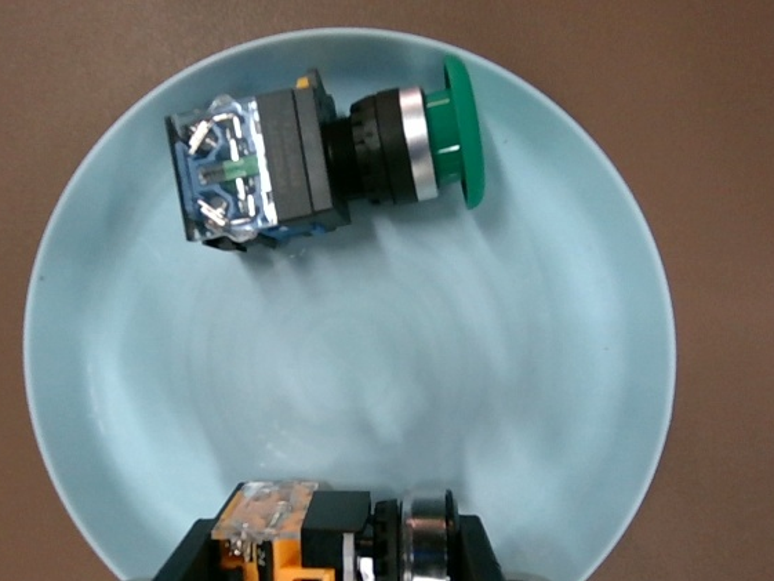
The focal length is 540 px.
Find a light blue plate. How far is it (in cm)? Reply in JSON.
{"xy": [483, 352], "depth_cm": 16.3}
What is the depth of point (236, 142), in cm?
13.5
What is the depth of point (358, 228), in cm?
16.2
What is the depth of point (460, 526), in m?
0.145
